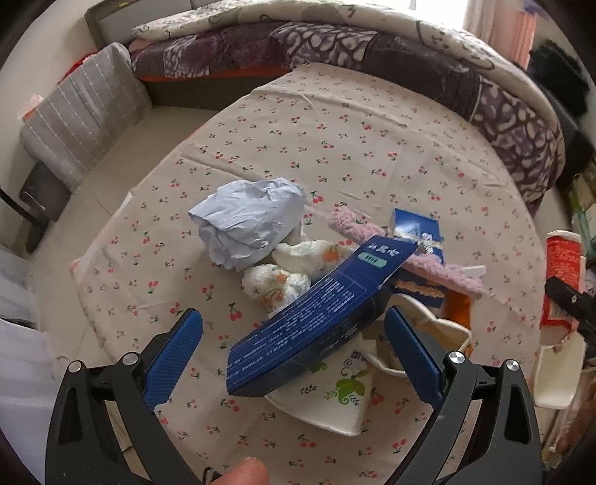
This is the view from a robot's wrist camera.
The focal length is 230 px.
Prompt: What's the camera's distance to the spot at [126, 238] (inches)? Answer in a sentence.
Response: The range from the camera to the spot at [126, 238] is 10.1 inches.

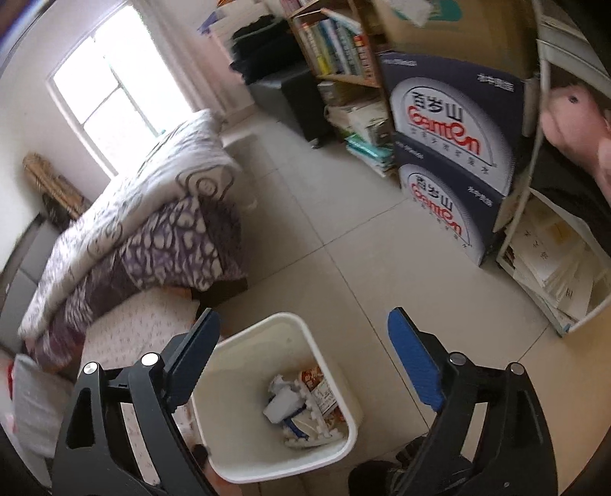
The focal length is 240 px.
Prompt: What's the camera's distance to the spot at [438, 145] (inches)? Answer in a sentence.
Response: The range from the camera to the spot at [438, 145] is 17.1 inches.

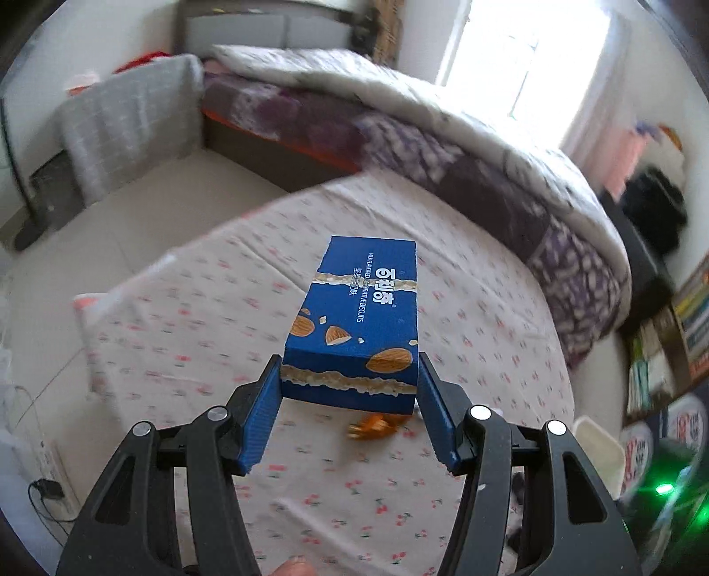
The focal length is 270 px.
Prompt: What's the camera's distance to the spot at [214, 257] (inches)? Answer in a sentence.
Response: The range from the camera to the spot at [214, 257] is 13.9 inches.

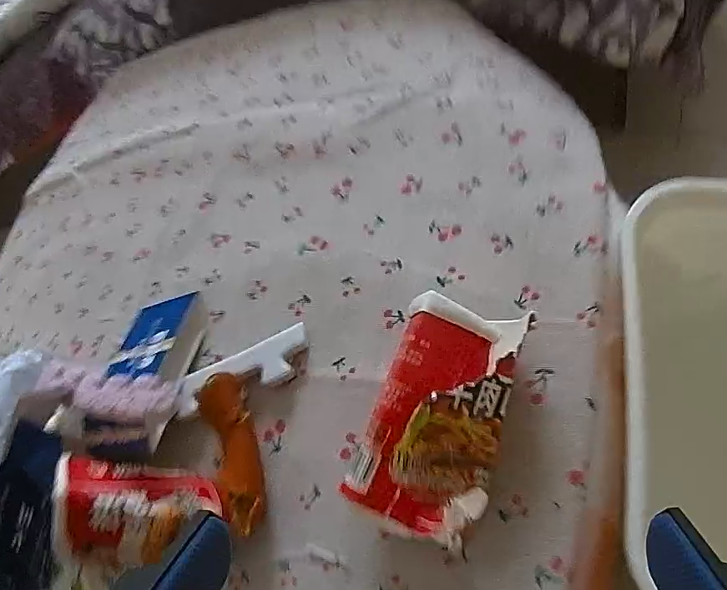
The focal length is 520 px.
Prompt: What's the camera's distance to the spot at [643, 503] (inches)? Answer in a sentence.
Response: The range from the camera to the spot at [643, 503] is 6.9 inches.

